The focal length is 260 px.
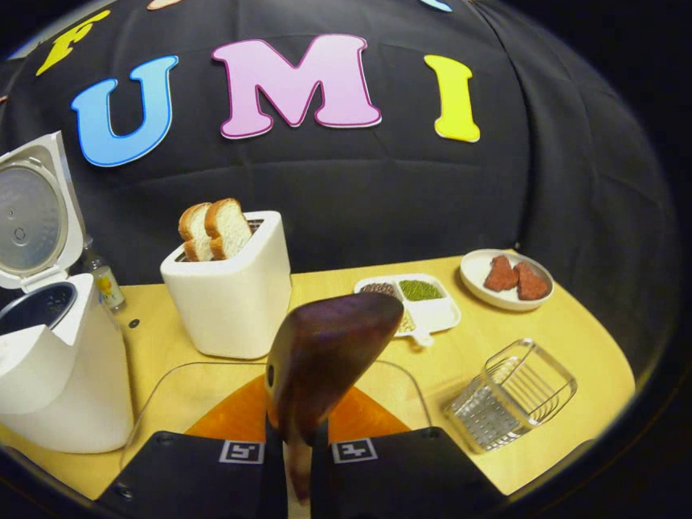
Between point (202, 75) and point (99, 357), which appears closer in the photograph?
point (99, 357)

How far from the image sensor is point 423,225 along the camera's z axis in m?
0.697

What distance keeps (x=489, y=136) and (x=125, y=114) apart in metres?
0.986

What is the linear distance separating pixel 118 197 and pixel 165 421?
56.6cm

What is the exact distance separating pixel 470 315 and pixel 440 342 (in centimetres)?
9.2

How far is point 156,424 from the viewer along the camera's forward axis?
18.6 centimetres

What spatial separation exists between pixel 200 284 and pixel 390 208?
0.520 meters

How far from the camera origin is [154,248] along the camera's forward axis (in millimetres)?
519

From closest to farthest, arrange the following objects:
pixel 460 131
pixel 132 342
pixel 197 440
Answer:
pixel 197 440, pixel 132 342, pixel 460 131

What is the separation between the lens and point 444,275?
0.509m

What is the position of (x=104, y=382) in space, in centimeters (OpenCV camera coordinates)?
(-23.7, 15.0, 14.4)

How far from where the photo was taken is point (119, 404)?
0.492 feet

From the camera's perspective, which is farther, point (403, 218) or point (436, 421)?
point (403, 218)

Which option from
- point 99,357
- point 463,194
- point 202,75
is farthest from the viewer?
point 463,194

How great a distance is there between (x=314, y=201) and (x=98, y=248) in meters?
0.607

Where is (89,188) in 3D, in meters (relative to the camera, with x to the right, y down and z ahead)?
(-0.607, -0.206, 0.366)

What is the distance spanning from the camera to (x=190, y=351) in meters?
0.326

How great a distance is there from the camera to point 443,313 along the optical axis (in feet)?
1.269

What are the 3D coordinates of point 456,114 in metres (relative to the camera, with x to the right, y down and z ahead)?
(0.337, -0.448, 0.567)

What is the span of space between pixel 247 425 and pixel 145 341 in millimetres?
416

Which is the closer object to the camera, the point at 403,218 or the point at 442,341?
the point at 442,341

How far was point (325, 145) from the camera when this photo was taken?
1.775 ft

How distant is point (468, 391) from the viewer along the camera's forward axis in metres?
0.200
